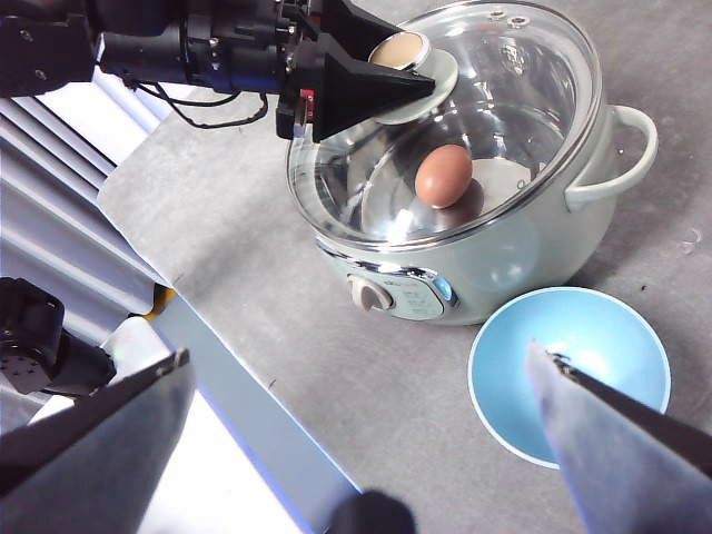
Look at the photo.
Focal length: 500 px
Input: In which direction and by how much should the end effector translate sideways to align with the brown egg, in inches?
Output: 2.6 in to the right
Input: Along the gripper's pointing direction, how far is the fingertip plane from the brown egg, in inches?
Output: 11.3 in
